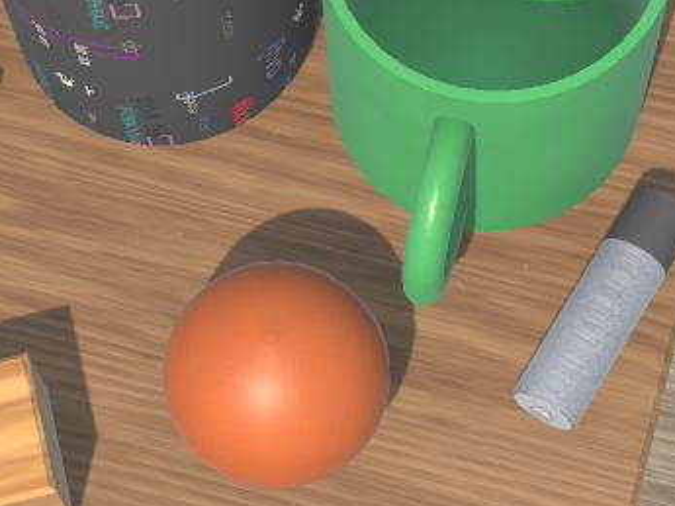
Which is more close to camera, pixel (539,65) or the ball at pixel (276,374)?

ball at pixel (276,374)

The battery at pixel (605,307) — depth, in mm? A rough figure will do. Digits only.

575

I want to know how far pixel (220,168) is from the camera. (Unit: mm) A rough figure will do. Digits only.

610

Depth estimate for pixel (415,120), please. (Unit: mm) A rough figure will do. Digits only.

543

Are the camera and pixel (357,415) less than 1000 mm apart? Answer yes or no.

Yes

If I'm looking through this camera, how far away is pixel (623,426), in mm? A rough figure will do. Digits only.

583

